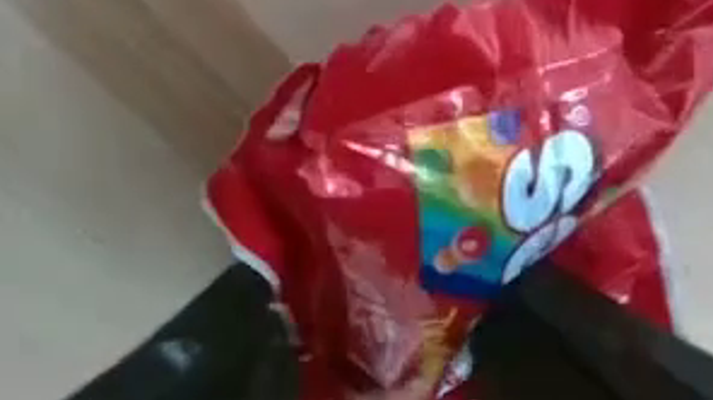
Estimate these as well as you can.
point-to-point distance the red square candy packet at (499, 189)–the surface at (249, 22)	3.7 centimetres
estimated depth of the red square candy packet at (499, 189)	8.1 centimetres
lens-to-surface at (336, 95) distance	7.8 centimetres
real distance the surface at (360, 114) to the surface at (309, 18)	2.3 centimetres
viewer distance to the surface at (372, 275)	8.4 centimetres
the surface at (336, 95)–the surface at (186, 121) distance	2.8 centimetres
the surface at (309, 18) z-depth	9.5 centimetres
